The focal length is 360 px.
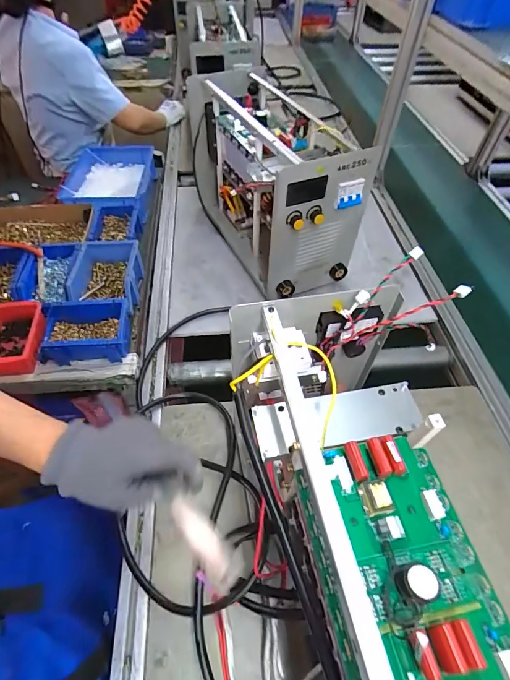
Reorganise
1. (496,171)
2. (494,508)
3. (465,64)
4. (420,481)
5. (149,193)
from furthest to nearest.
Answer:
(496,171), (149,193), (465,64), (494,508), (420,481)

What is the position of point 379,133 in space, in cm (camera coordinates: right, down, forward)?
(35.4, -58.9, 105.3)

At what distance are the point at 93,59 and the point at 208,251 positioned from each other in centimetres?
75.2

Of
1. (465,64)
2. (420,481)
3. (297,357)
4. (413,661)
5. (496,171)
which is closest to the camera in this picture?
(413,661)

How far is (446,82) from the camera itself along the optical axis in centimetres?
157.1

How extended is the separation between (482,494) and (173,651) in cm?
50.5

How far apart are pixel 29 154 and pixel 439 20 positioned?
1.915m

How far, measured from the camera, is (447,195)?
121.9cm

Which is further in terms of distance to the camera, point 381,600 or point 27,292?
point 27,292

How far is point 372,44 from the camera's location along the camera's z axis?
6.690 feet

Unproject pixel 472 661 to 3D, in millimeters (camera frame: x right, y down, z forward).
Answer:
(147, 218, 250)

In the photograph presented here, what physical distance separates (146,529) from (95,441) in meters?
0.276

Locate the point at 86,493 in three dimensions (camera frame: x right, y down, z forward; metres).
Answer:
(-0.148, 0.134, 0.317)

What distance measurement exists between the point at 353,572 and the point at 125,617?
14.32 inches

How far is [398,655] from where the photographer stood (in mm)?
265

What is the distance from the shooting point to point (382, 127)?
1.023 metres

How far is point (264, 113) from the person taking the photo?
2.577ft

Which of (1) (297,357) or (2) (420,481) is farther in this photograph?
(1) (297,357)

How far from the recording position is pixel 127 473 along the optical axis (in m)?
0.318

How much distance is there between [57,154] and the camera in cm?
127.8

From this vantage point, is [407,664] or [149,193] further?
[149,193]

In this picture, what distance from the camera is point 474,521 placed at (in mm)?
561

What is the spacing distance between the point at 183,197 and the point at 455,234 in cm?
86.3
